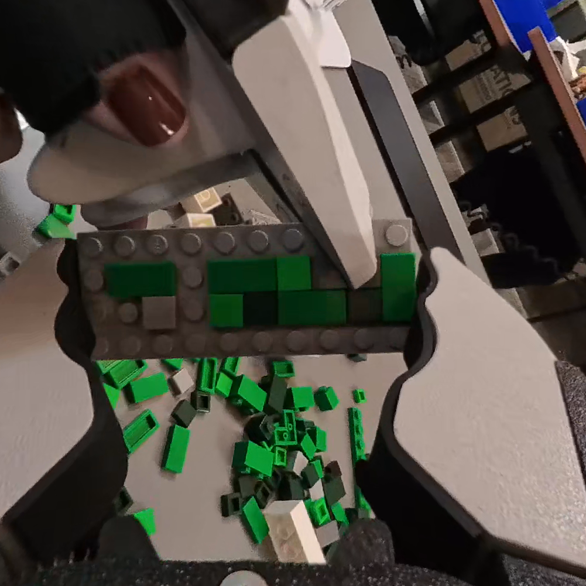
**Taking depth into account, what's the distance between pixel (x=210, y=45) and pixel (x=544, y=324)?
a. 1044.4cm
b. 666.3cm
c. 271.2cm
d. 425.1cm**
d. 425.1cm

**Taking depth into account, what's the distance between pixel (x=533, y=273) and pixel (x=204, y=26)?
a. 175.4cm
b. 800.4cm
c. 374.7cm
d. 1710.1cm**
a. 175.4cm

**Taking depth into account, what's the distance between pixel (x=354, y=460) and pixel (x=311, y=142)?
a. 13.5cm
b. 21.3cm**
b. 21.3cm

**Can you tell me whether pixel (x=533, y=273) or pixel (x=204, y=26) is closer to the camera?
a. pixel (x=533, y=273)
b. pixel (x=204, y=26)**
b. pixel (x=204, y=26)

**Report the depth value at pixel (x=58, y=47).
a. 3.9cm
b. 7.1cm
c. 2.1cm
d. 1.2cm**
b. 7.1cm

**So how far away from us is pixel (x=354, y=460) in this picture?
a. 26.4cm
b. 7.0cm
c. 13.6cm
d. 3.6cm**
a. 26.4cm

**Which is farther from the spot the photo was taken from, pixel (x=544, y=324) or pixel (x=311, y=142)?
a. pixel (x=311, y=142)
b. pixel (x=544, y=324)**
b. pixel (x=544, y=324)

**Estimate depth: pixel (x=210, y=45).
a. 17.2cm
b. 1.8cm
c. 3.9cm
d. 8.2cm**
d. 8.2cm

